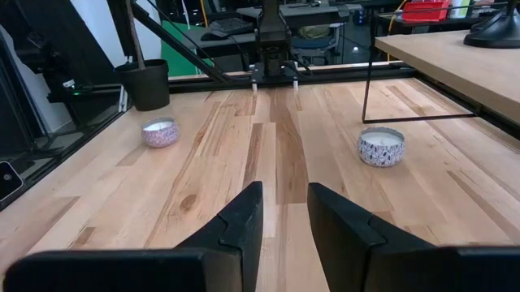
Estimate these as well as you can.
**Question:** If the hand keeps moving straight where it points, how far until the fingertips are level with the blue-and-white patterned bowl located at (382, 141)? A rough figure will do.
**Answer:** It's 25 centimeters.

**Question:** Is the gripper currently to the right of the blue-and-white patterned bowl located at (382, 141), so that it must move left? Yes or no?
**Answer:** No.

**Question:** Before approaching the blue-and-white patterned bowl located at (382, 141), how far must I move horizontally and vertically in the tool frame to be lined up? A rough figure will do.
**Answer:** Move 15 centimeters right and 7 centimeters down.

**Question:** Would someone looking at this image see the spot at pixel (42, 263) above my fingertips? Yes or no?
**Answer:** No.

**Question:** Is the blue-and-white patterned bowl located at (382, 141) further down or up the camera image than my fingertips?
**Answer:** The blue-and-white patterned bowl located at (382, 141) is further up in the camera image.

